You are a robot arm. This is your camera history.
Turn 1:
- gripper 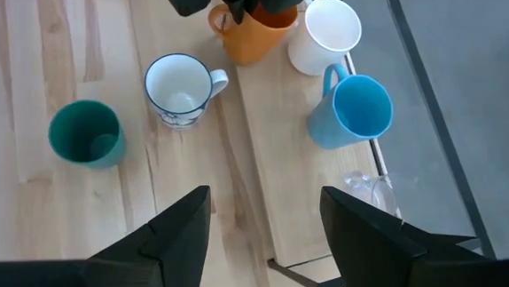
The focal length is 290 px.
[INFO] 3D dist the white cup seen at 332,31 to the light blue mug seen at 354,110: 117 millimeters
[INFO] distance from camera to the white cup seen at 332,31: 413 millimeters
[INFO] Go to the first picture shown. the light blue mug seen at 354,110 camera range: 430 millimeters
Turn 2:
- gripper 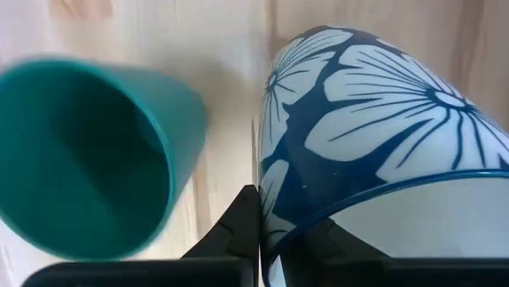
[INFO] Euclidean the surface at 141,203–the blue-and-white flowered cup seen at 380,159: 118 millimeters
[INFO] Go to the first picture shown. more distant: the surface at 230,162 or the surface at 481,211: the surface at 481,211
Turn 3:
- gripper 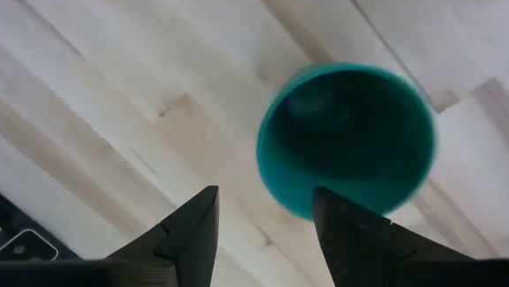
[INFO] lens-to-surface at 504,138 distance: 220 millimeters
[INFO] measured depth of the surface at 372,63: 211 millimeters
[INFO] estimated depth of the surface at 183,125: 244 millimeters
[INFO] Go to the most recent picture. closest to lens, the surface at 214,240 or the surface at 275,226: the surface at 214,240
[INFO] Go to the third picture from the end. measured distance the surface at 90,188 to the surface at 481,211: 1898 millimeters
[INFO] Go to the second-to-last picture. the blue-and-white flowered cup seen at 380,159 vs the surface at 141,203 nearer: the blue-and-white flowered cup seen at 380,159
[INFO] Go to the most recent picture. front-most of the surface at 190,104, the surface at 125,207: the surface at 190,104
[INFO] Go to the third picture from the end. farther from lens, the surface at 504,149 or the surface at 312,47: the surface at 504,149
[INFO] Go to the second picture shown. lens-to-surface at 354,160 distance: 72 millimeters
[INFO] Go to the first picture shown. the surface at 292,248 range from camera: 408 millimeters
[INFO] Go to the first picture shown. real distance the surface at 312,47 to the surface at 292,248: 284 millimeters
